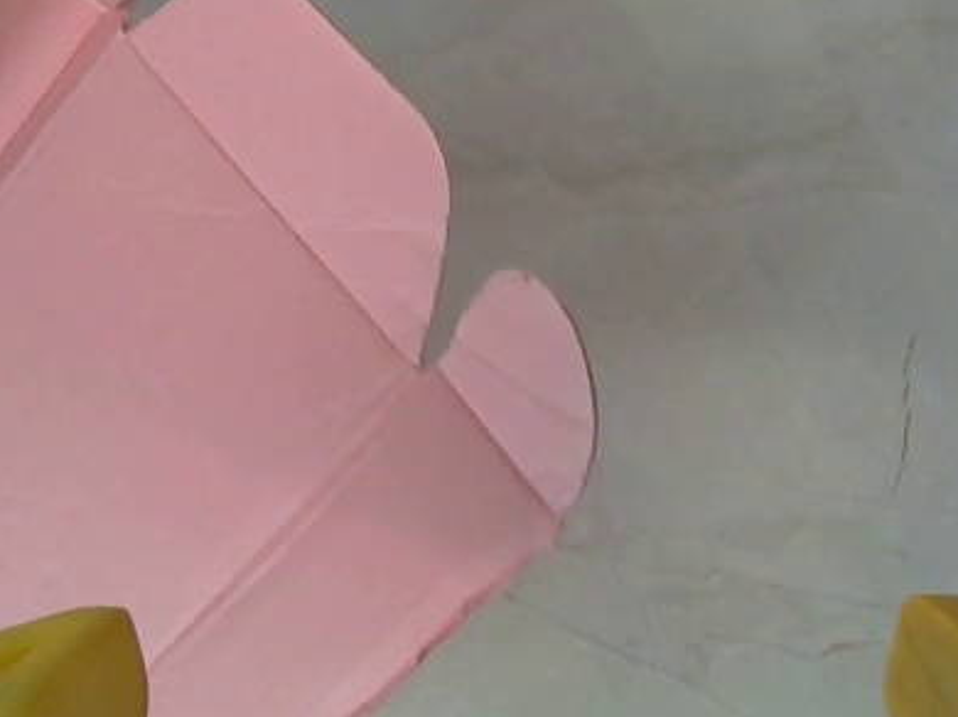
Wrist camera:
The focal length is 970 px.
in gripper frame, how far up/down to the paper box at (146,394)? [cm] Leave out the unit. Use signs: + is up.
-3.4

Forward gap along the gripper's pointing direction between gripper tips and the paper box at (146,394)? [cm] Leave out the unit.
10.0

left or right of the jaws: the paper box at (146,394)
left

